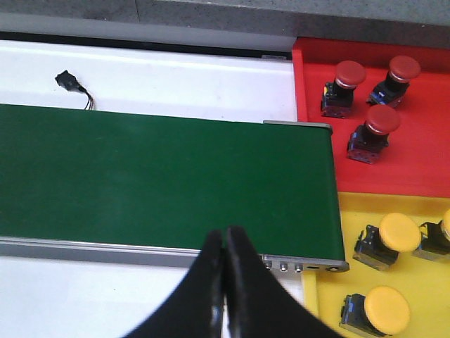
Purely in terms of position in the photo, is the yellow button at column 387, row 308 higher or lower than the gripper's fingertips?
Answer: Lower.
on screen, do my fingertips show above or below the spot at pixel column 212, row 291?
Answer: Above.
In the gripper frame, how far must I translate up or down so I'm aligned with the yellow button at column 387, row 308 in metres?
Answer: Down by 0.142 m.
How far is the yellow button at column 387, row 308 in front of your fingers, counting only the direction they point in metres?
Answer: 0.124 m.
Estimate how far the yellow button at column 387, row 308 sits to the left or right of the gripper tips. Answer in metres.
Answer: Right by 0.132 m.
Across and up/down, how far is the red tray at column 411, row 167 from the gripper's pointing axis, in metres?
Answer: Right by 0.240 m, then down by 0.092 m.
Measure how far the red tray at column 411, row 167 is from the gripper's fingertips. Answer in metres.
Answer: 0.404 m.
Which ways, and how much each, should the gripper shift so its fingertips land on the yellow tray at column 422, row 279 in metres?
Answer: Right by 0.211 m, then down by 0.178 m, then forward by 0.202 m.
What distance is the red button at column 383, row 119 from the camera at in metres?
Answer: 0.388 m.
